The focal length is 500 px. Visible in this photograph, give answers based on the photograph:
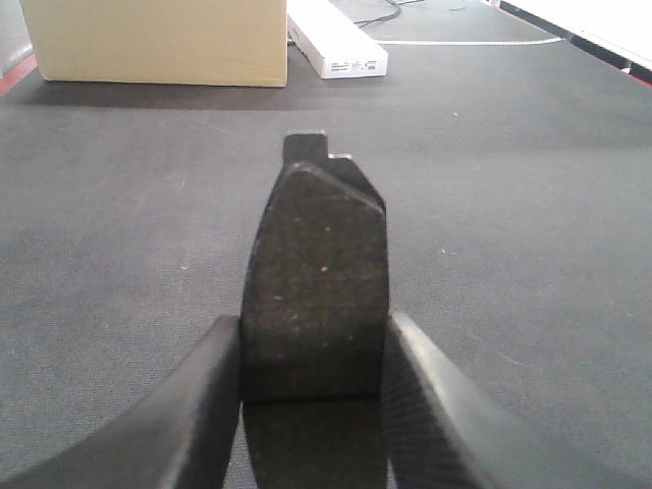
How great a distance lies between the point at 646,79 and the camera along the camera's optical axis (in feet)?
3.571

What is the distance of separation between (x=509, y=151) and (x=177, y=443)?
766mm

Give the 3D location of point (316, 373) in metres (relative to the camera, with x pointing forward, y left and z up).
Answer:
(0.123, -0.001, -0.037)

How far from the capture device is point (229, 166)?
685 millimetres

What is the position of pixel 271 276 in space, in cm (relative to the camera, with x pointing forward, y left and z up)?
(12.1, 1.0, -1.3)

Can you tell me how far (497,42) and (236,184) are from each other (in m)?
0.943

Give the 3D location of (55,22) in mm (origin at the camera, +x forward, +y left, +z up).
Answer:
(869, 443, 342)

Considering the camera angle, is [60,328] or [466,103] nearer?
[60,328]

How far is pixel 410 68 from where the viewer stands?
42.65 inches

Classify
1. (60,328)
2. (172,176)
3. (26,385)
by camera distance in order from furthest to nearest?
(172,176)
(60,328)
(26,385)

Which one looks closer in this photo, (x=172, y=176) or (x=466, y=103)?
(x=172, y=176)

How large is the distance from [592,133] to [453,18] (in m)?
0.810

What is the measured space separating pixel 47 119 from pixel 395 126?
0.550m

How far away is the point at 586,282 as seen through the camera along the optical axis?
50.5 cm

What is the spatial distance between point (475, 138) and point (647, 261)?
1.068 ft

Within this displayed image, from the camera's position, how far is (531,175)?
0.693 meters

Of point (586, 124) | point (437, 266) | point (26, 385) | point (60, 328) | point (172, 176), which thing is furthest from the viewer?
point (586, 124)

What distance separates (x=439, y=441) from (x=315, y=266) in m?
0.052

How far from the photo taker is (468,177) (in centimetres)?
68.1

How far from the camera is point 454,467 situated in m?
0.072

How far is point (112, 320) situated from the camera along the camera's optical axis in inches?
17.33

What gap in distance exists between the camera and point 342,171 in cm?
12.5

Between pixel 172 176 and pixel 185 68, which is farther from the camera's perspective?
pixel 185 68
